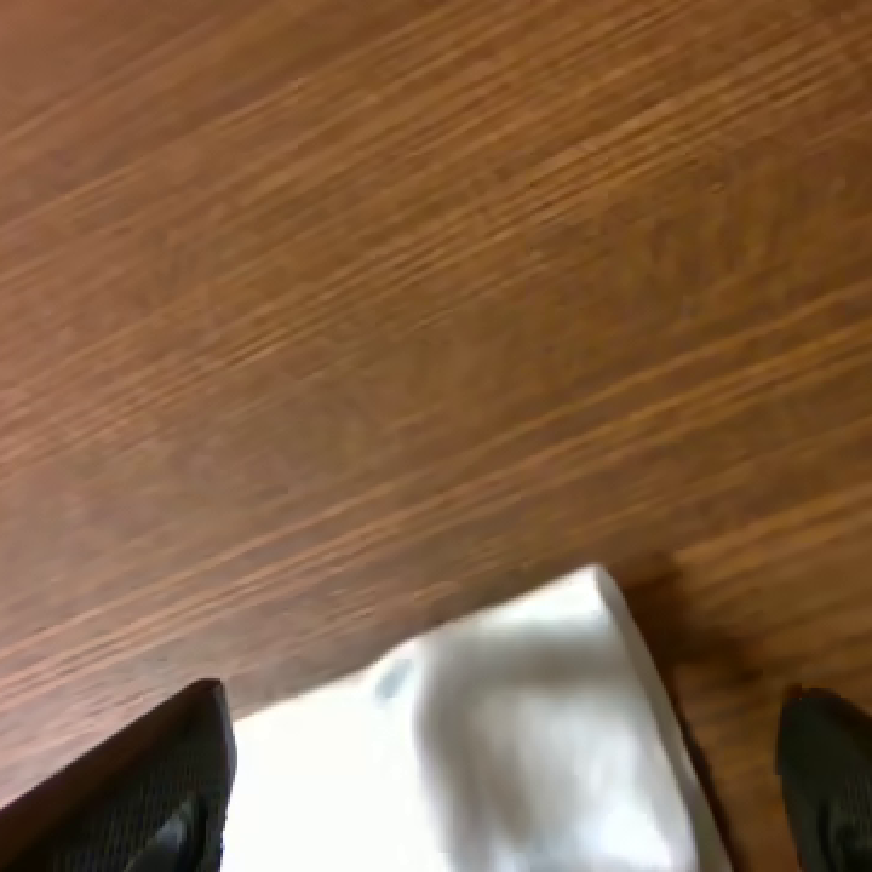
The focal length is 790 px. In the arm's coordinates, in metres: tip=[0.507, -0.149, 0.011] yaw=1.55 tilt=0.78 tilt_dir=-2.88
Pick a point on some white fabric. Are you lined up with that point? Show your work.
White fabric: pixel (485, 759)
Spot straight below the gripper: (557, 717)
Offset right in the image ≈ -0.012 m
Offset up in the image ≈ -0.005 m
Image right, in the arm's axes = (cos(yaw), sin(yaw)) = (cos(1.55), sin(1.55)) = (0.021, 1.000)
Image up, in the arm's axes = (-sin(yaw), cos(yaw)) = (-1.000, 0.021)
Move = offset right · image right + offset up · image up = -0.012 · (0.021, 1.000) + (-0.005) · (-1.000, 0.021) = (0.005, -0.012) m
Target = tip + move = (0.507, -0.149) + (0.005, -0.012) = (0.512, -0.161) m
Distance to move = √(0.005² + (-0.012)²) = 0.013 m
Lined up (within 0.02 m)? 0.013 < 0.02, so yes
